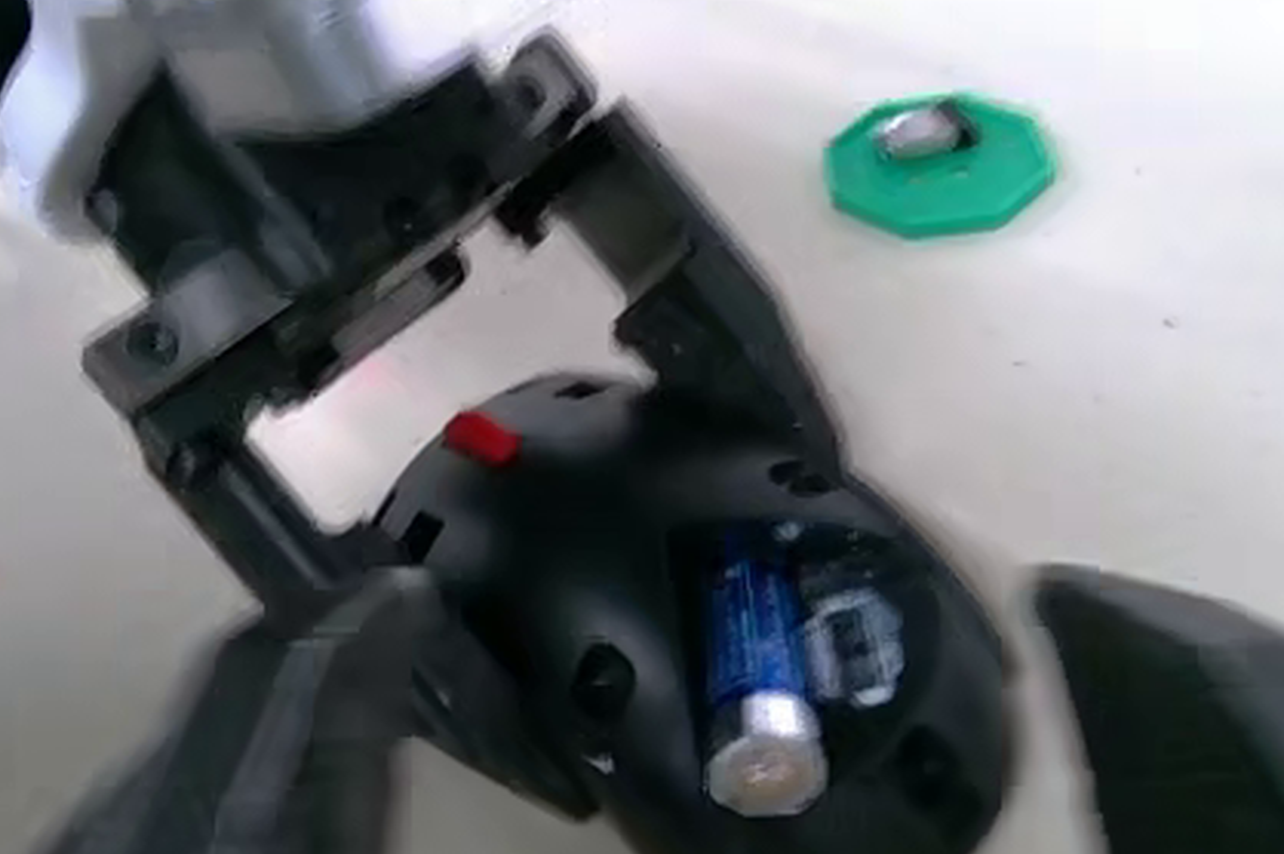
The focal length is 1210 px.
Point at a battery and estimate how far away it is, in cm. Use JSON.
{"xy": [769, 763], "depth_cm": 14.3}
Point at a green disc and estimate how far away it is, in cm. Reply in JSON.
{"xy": [966, 188], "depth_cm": 24.1}
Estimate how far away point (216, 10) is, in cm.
9.2
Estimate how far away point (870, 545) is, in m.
0.16
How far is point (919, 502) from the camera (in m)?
0.20
